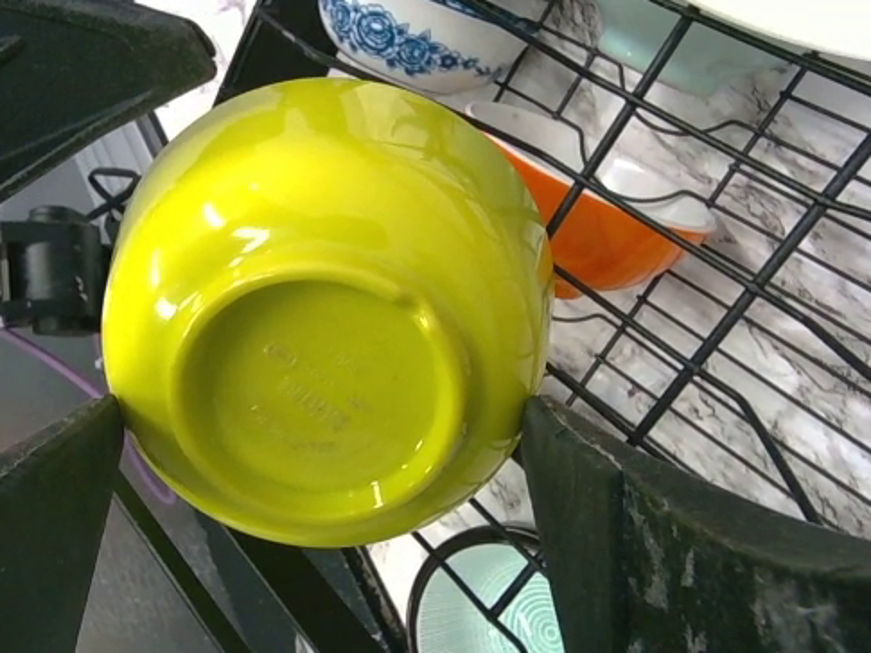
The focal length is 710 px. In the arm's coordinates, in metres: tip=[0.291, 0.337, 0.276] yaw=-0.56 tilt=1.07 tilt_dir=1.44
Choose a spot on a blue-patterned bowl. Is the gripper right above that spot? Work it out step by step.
Blue-patterned bowl: pixel (412, 27)
Spot straight below the gripper: (326, 409)
Error right in the picture ≈ -0.075 m (as if seen from straight overhead; perspective puts the point's pixel right of the landing spot)
Error up in the picture ≈ 0.161 m
Picture right, in the arm's axes = (cos(yaw), sin(yaw)) = (cos(-0.56), sin(-0.56)) = (0.847, -0.531)
Picture up, in the arm's axes = (-sin(yaw), cos(yaw)) = (0.531, 0.847)
Move = error right × picture right + error up × picture up = -0.075 × (0.847, -0.531) + 0.161 × (0.531, 0.847) = (0.022, 0.176) m
Goal = tip + move = (0.291, 0.337) + (0.022, 0.176) = (0.313, 0.513) m
Distance to move = √(0.022² + 0.176²) = 0.177 m
Lined up (within 0.02 m)? 0.177 ≥ 0.02, so no
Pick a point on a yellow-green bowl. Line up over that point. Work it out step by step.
Yellow-green bowl: pixel (322, 322)
Spot straight below the gripper: (326, 409)
Error right in the picture ≈ 0.010 m
Error up in the picture ≈ 0.018 m
Picture right, in the arm's axes = (cos(yaw), sin(yaw)) = (cos(-0.56), sin(-0.56)) = (0.847, -0.531)
Picture up, in the arm's axes = (-sin(yaw), cos(yaw)) = (0.531, 0.847)
Move = error right × picture right + error up × picture up = 0.010 × (0.847, -0.531) + 0.018 × (0.531, 0.847) = (0.018, 0.010) m
Goal = tip + move = (0.291, 0.337) + (0.018, 0.010) = (0.309, 0.347) m
Distance to move = √(0.018² + 0.010²) = 0.021 m
Lined up before moving (within 0.02 m)? 0.021 ≥ 0.02, so no
